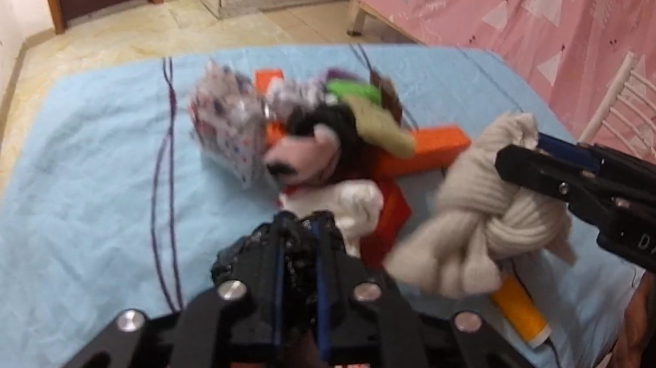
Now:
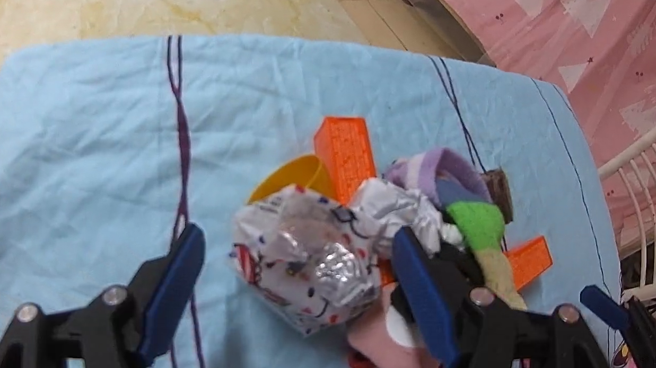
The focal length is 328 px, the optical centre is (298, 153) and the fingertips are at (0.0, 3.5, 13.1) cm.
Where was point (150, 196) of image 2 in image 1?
[151, 127]
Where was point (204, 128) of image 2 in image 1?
[185, 95]
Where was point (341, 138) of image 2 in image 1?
[264, 78]
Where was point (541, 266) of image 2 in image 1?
[455, 141]
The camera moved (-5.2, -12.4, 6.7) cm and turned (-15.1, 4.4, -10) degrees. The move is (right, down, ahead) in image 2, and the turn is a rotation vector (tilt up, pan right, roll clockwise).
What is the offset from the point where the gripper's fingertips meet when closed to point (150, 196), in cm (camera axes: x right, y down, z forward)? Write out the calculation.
Same point in image 1: (151, 127)
Lens distortion: small
With the camera's turn undone = (151, 127) rotated by (15.1, -4.4, 10) degrees = (123, 2)
Disparity in y = 2 − 196 = -194 px
Pixels from centre = 2 − 153 = -151 px
Depth = (focal length × move down − pixels from centre × move ahead) ÷ disparity = (328 × (-12.4) − (-151) × 6.7) ÷ (-194) = (-4067.2 − (-1011.7)) ÷ (-194) = -3055.5 ÷ (-194) = 15.8 cm
Right of the camera ≈ -7.7 cm
Down from the camera ≈ 2.2 cm
Offset = (right, down, depth) − fingertips = (-7.7, 2.2, 15.8) − (0.0, 3.5, 13.1) = (-7.7, -1.3, 2.7) cm
Between the fingers? no
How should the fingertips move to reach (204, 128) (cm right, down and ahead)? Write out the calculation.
Same point in image 1: (185, 95)
Lens distortion: small
With the camera's turn undone = (185, 95) rotated by (15.1, -4.4, 10) degrees = (165, -28)
Disparity in y = -28 − 128 = -156 px
Pixels from centre = -28 − 153 = -181 px
Depth = (focal length × move down − pixels from centre × move ahead) ÷ disparity = (328 × (-12.4) − (-181) × 6.7) ÷ (-156) = (-4067.2 − (-1212.7)) ÷ (-156) = -2854.5 ÷ (-156) = 18.3 cm
Right of the camera ≈ -5.4 cm
Down from the camera ≈ -1.4 cm
Offset = (right, down, depth) − fingertips = (-5.4, -1.4, 18.3) − (0.0, 3.5, 13.1) = (-5.4, -4.9, 5.2) cm
Between the fingers? no
